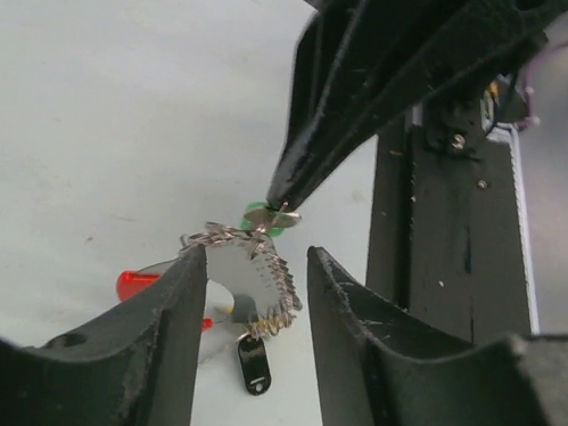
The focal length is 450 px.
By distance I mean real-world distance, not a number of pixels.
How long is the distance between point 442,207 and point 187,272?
0.39 metres

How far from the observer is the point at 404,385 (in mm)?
52

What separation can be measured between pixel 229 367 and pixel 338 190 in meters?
0.20

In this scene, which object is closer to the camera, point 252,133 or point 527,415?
point 527,415

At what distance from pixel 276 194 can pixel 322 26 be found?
7.1cm

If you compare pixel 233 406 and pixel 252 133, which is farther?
pixel 252 133

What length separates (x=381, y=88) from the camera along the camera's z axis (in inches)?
6.27

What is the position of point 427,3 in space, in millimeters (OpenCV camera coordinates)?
(44, -65, 139)

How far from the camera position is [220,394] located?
0.34 metres

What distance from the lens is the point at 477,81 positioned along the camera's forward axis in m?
0.50

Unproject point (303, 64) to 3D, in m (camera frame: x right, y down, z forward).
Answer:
(0.009, -0.068, 0.202)

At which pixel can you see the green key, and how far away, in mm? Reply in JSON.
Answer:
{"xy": [273, 219], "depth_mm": 203}

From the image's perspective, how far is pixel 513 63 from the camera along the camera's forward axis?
0.45 m

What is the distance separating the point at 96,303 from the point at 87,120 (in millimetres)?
187

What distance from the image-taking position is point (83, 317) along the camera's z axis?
35.0cm

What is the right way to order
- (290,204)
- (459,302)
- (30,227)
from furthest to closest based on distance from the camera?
(459,302)
(30,227)
(290,204)

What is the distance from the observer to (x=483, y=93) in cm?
52.4

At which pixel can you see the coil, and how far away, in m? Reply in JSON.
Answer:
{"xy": [262, 271], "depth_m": 0.264}

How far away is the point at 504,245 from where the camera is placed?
45.4 centimetres
